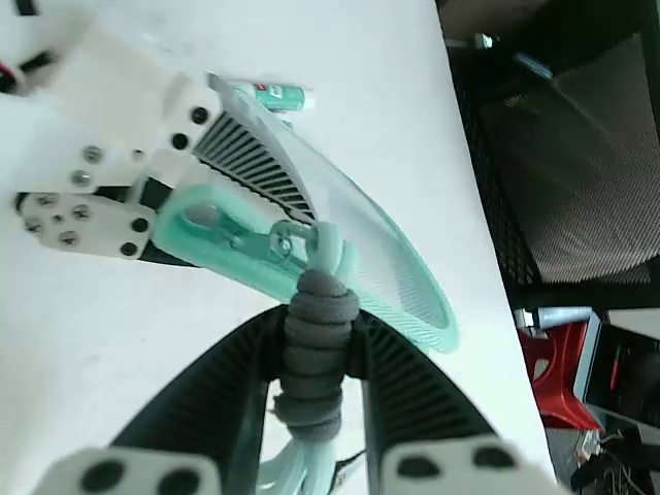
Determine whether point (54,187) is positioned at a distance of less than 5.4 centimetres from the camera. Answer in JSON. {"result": false}
